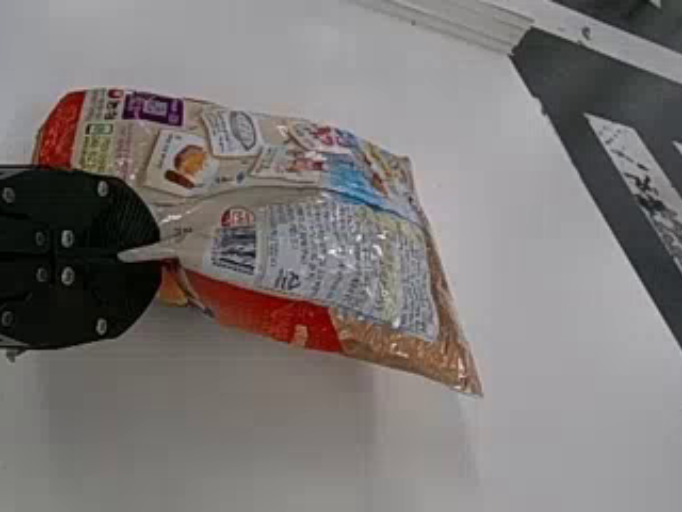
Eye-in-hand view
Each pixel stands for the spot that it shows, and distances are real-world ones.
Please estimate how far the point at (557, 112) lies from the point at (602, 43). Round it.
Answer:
Approximately 1.5 m.
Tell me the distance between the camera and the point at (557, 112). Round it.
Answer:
2.5 m.
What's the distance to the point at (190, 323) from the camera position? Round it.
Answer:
Roughly 0.2 m.
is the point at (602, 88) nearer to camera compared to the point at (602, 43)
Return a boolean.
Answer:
true
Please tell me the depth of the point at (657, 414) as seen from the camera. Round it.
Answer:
I'd estimate 0.3 m.
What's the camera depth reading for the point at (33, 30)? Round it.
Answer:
I'd say 0.3 m.
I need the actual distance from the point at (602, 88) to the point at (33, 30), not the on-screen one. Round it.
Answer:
Best guess: 3.3 m.
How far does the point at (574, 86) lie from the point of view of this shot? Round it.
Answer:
The camera is 2.7 m from the point at (574, 86).
